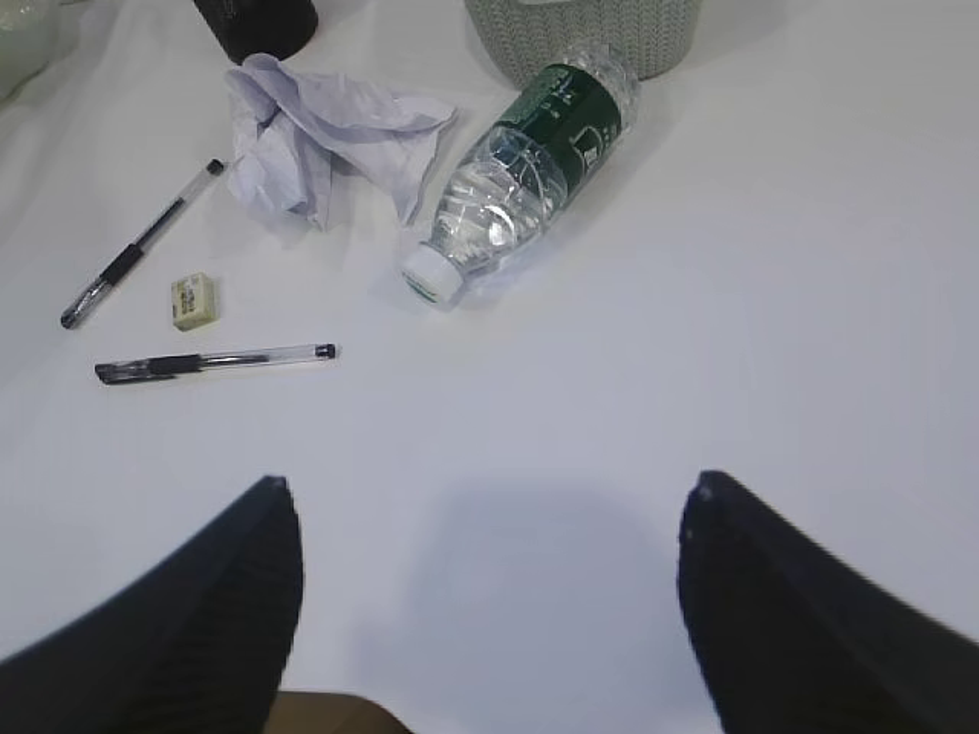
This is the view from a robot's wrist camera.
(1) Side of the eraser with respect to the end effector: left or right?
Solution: Left
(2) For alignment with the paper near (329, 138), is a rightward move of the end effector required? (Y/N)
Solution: N
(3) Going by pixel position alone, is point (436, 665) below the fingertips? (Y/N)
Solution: Y
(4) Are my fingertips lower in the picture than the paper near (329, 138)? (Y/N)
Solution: Y
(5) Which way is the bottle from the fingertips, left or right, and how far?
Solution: Right by 0.9 inches
